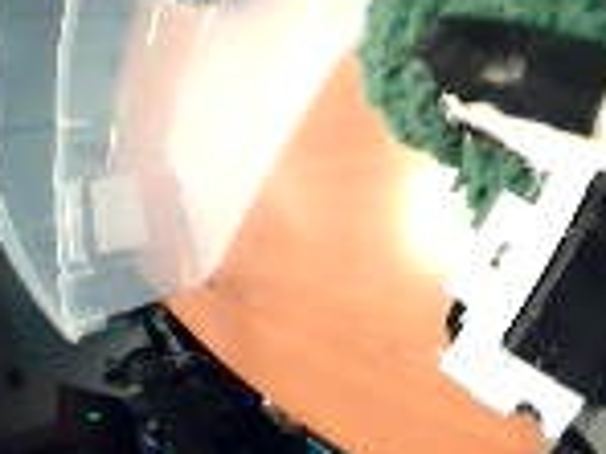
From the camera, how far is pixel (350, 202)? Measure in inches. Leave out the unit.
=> 6.5
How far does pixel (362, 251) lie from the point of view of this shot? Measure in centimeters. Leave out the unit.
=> 16.2
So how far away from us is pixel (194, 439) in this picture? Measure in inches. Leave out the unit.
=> 30.4
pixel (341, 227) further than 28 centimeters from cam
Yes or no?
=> no
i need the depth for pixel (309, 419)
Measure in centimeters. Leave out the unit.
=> 25.2
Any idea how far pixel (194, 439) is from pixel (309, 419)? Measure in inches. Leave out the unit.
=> 29.0
